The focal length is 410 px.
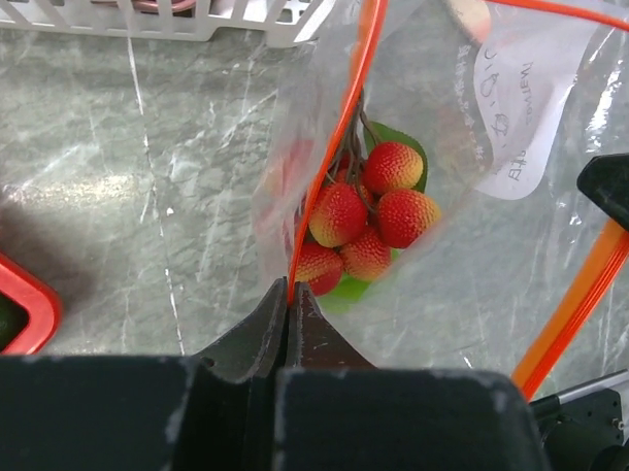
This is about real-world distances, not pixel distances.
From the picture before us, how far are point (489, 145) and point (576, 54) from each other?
154mm

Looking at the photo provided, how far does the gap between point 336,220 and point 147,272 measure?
0.163m

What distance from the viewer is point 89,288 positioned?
0.299 meters

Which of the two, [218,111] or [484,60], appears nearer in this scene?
[218,111]

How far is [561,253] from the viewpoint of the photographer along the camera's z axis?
444mm

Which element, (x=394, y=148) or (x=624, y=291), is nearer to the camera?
(x=394, y=148)

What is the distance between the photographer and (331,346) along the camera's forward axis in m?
0.086

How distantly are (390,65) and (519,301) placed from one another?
0.276 m

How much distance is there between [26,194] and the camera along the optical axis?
11.24 inches

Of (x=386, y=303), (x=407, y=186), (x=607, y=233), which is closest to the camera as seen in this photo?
(x=607, y=233)

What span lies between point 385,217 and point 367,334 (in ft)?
0.533

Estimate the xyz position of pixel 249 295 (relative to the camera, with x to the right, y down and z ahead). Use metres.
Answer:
(-0.055, 0.050, 0.337)

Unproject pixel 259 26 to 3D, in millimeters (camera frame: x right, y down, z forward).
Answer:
(-38, -144, 277)

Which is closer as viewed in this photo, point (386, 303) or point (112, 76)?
point (112, 76)

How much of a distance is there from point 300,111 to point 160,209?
0.138 metres

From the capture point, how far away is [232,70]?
329 millimetres

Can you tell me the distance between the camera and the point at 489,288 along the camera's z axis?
0.414 metres

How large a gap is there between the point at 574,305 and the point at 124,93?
316 mm

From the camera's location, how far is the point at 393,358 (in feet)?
1.249

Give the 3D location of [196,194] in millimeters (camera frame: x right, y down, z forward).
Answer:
(-94, -33, 322)

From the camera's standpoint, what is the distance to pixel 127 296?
308 millimetres

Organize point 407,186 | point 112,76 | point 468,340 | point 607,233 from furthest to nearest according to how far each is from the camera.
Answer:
1. point 468,340
2. point 112,76
3. point 407,186
4. point 607,233

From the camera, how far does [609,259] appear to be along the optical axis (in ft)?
0.456
